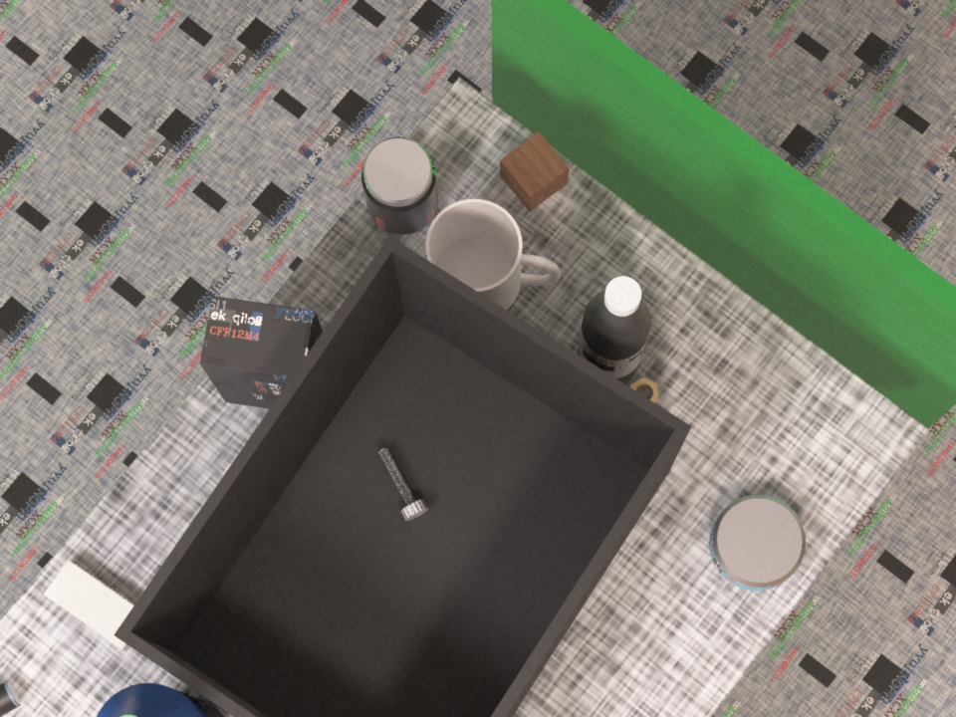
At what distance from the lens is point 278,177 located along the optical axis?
9.471ft

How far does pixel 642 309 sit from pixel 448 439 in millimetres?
249

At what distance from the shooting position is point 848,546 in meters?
2.755

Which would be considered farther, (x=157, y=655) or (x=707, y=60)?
(x=707, y=60)

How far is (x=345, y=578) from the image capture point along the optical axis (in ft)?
5.947

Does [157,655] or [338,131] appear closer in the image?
[157,655]

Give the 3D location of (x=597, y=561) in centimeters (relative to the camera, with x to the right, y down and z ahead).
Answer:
(9.7, 16.4, 159.6)

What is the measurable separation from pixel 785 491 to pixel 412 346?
0.374 meters

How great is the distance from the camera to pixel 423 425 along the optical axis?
1844 millimetres

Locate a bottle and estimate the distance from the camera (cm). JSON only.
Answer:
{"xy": [615, 329], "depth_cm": 168.6}

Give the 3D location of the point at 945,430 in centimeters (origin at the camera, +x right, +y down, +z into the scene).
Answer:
(66.3, 10.2, 279.1)

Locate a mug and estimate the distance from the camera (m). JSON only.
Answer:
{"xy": [484, 250], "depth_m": 1.881}

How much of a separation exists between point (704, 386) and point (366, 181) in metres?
0.371

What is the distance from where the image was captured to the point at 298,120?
2906mm

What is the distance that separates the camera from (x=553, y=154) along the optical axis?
1857 millimetres

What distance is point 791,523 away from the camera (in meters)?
1.787

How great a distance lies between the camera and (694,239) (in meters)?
2.071

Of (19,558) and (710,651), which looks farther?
(19,558)

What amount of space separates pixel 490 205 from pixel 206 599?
44.2 centimetres
